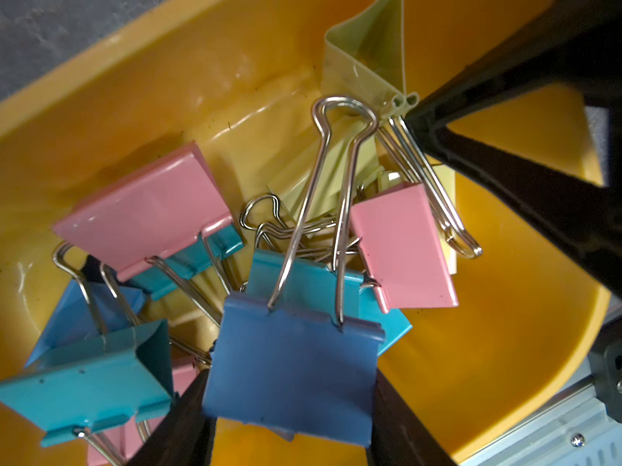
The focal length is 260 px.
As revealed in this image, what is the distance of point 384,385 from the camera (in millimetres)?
84

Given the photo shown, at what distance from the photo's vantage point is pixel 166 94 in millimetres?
79

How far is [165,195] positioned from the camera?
0.084 meters

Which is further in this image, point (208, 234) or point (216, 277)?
point (216, 277)

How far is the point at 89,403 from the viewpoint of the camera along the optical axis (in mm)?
88

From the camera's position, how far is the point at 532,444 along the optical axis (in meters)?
0.201

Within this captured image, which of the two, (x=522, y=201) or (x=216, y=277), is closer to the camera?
(x=522, y=201)

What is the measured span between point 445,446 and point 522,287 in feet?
0.232

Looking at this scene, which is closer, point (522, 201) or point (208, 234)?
point (522, 201)

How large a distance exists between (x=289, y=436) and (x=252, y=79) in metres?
0.149

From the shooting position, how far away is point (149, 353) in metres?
0.090

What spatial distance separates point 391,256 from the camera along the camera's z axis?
0.118m

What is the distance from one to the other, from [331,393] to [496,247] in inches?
4.13

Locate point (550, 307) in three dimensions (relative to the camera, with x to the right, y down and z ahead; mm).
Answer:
(96, 28, 115)

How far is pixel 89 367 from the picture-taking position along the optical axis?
0.082 meters

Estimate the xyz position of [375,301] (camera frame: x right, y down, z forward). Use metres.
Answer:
(0.030, 0.031, 0.130)

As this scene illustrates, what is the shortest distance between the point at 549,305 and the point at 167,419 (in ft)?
0.475
